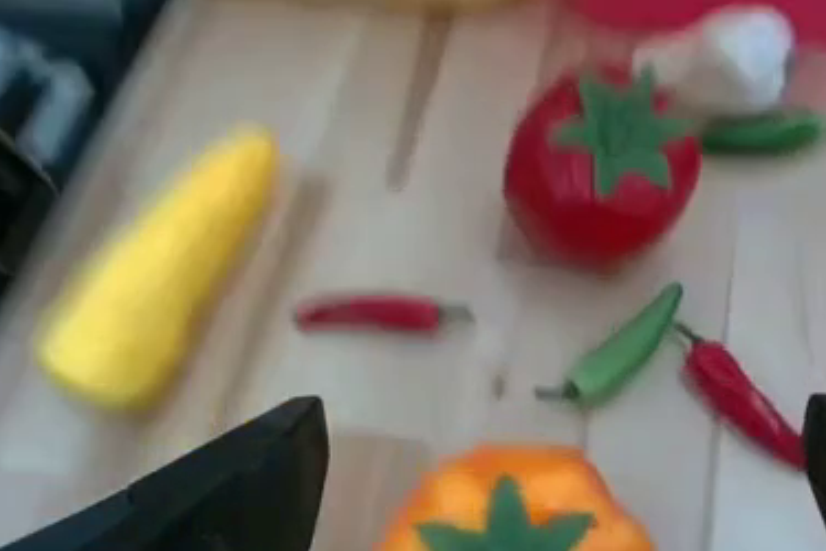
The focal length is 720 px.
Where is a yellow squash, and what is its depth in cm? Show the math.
Pixel: (164, 265)
Edges: (77, 395), (256, 126)
Apparent size = sqrt((256 - 77)^2 + (395 - 126)^2) = 323 px
Physical size ≈ 12.0 cm
Distance = focal length * physical size / apparent size = 720 * 12.0 / 323 = 26.7 cm
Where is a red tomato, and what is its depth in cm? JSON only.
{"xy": [606, 170], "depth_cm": 22.5}
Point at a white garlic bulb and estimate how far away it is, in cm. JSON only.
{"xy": [727, 53], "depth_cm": 27.3}
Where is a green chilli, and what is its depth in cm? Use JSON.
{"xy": [624, 344], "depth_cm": 24.9}
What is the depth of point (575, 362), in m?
0.259
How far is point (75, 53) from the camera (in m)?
0.338
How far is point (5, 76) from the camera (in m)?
0.283
